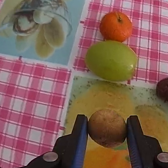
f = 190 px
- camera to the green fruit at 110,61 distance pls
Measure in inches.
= 6.8
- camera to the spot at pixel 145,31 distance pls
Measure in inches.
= 8.7
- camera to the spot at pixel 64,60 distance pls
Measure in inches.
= 8.2
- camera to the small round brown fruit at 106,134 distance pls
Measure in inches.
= 4.4
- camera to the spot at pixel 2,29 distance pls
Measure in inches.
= 8.8
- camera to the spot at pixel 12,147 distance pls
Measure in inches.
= 7.1
